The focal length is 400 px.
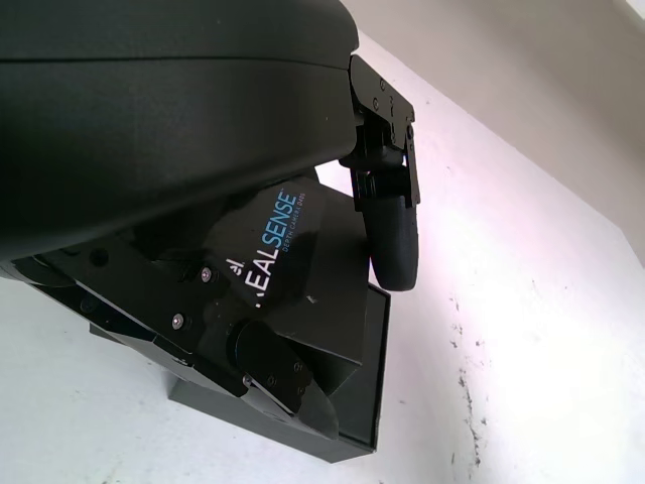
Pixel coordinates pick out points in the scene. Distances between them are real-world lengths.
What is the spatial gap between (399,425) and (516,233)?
29.0 centimetres

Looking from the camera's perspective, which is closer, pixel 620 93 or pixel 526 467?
pixel 526 467

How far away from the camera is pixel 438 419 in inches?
9.42

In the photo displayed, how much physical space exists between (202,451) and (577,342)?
0.369m

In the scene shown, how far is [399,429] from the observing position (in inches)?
8.69

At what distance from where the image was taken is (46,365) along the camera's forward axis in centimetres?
15.1

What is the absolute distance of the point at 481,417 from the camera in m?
0.259

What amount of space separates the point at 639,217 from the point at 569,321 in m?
0.428

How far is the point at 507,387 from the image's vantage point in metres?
0.289

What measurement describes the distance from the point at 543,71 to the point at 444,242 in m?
0.329

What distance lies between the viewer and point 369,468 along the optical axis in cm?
19.9

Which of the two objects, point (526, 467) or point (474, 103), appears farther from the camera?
point (474, 103)

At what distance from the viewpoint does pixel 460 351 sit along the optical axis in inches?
11.05

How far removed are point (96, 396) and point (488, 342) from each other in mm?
264

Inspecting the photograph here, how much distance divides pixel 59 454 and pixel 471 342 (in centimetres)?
25.5

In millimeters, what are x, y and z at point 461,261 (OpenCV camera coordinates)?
(120, 20, 341)

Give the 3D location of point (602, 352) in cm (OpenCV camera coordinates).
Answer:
(28.6, 11.6, 40.0)

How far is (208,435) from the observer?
16.8 cm

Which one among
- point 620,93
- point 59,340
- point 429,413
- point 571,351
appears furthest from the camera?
point 620,93

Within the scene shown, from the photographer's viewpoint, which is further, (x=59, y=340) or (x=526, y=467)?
(x=526, y=467)

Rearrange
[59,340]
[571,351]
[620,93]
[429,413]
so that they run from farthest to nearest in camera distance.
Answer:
[620,93]
[571,351]
[429,413]
[59,340]

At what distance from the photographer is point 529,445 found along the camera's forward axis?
272mm

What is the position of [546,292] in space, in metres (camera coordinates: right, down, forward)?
(0.227, 0.055, 0.396)
